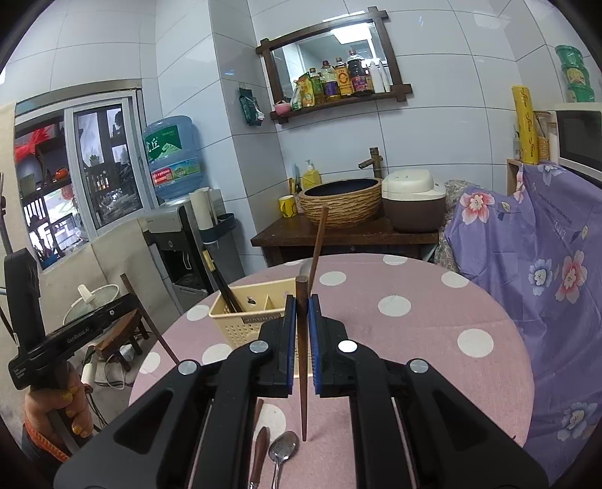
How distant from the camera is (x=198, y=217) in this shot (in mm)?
913

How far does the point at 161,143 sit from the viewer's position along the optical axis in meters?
0.819

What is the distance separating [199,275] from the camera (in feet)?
3.270

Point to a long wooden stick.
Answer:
(319,245)

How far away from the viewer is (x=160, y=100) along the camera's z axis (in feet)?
3.289

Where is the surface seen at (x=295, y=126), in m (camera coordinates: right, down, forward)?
(-0.036, -0.665, 1.202)

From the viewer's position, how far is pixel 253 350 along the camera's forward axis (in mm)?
73

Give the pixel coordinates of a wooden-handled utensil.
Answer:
(259, 451)

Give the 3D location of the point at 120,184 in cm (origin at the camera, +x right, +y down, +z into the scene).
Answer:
(-97.2, -31.5, 93.6)

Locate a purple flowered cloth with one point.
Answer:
(545, 271)

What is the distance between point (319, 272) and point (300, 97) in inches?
36.31

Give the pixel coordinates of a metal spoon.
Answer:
(280, 452)

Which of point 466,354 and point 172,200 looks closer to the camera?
point 466,354

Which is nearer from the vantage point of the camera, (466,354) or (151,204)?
(466,354)

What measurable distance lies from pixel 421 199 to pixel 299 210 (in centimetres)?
72.3

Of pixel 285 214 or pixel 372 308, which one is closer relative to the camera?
pixel 372 308

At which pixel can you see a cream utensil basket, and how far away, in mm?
[243,317], 282 mm

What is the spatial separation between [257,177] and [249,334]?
3.097 ft

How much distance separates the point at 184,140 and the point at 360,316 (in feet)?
3.300

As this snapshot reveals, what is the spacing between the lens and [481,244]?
0.583 meters

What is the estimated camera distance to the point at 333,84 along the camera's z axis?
3.082 feet

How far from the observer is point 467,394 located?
0.211 metres
